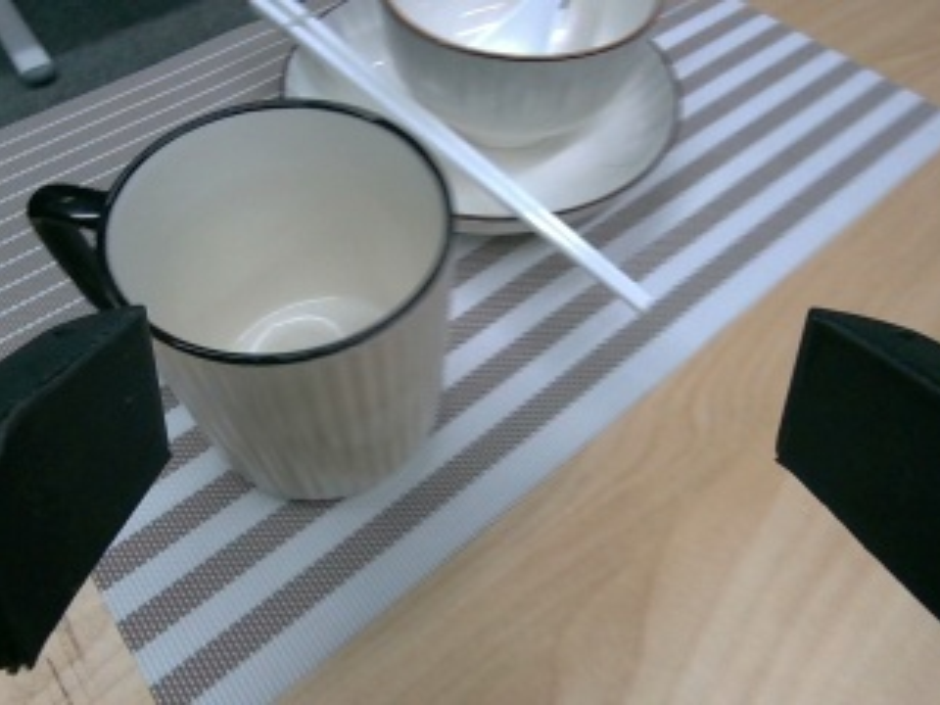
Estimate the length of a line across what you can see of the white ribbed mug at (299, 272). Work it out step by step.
Physical size ≈ 11.7 cm
Edges: (194, 118), (418, 445)
Size in the image = √((418 - 194)² + (445 - 118)²) = 396 px
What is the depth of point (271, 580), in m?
0.206
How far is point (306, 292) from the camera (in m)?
0.245
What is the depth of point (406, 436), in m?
0.197
